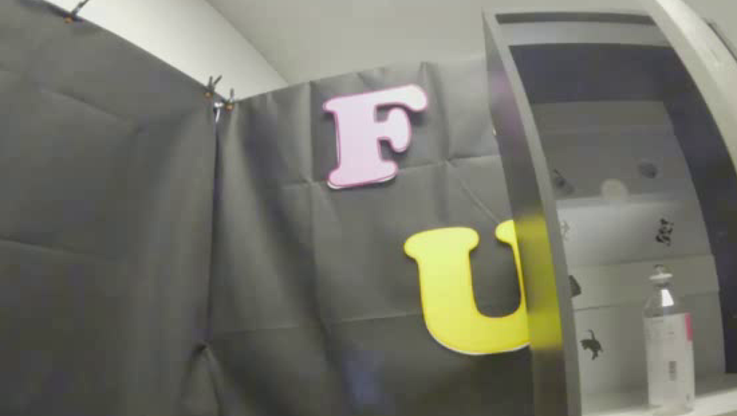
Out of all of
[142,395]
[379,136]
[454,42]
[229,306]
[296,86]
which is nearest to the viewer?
[142,395]

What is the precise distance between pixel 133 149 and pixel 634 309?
1.201m

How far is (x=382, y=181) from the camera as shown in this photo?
1.133m

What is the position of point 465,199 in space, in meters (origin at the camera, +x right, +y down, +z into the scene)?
(0.239, -0.030, 1.048)

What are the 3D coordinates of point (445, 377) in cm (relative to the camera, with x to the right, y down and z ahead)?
(17.4, 42.4, 87.3)

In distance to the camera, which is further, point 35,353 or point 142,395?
point 142,395

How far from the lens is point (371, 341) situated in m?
0.950

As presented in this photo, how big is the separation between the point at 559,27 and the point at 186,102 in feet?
3.602

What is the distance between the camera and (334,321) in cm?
99.1

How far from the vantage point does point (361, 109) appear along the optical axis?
1258 mm

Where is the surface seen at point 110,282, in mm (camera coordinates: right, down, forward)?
(-566, 152, 807)

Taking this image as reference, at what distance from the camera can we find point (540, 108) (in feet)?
2.819

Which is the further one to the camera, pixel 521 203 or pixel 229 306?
pixel 229 306

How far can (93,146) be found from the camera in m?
0.862

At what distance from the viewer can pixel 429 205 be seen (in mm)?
1066

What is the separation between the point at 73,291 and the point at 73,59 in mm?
646

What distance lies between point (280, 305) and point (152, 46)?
1.503 m

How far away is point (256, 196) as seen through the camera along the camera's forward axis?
3.941 ft

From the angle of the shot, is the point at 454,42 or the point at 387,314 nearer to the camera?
the point at 387,314

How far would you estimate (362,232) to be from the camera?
1.075 meters

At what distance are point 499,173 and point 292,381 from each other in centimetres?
78.5

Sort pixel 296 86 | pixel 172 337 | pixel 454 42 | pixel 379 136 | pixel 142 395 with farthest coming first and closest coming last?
pixel 454 42, pixel 296 86, pixel 379 136, pixel 172 337, pixel 142 395

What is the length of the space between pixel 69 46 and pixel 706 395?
1.515m
